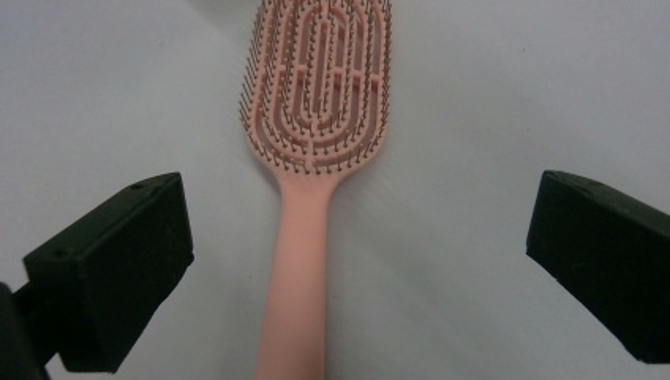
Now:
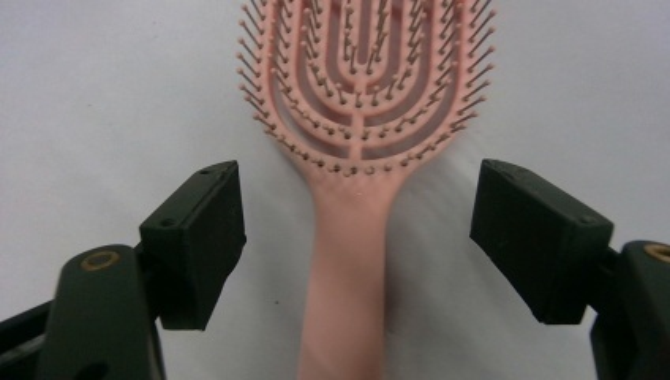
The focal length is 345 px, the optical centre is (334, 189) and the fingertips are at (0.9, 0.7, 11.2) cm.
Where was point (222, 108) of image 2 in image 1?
[222, 140]
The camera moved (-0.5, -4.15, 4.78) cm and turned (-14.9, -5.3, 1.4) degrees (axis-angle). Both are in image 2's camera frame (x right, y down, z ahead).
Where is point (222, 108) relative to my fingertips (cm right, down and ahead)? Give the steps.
In image 1: (222, 140)
Lens distortion: small
Without the rotation = (222, 140) rotated by (14.9, 5.3, -1.4) degrees = (247, 48)
Disparity in y = 48 - 108 = -60 px
Pixels from centre = 48 - 189 = -141 px
Depth = (focal length × move down - pixels from centre × move ahead) / disparity = (345 × (-4.15) - (-141) × 4.78) / (-60) = (-1431.75 - (-673.98)) / (-60) = -757.77 / (-60) = 12.6 cm
Right of the camera = (x - centre x) × depth / focal length = (222 - 334) × 12.6 / 345 = -4.1 cm
Down from the camera = (y - centre y) × depth / focal length = (108 - 189) × 12.6 / 345 = -3.0 cm
From the fingertips = (right, down, depth) - fingertips = (-4.1, -3.0, 12.6) - (0.9, 0.7, 11.2) = (-5.0, -3.7, 1.4) cm
Between the fingers? no
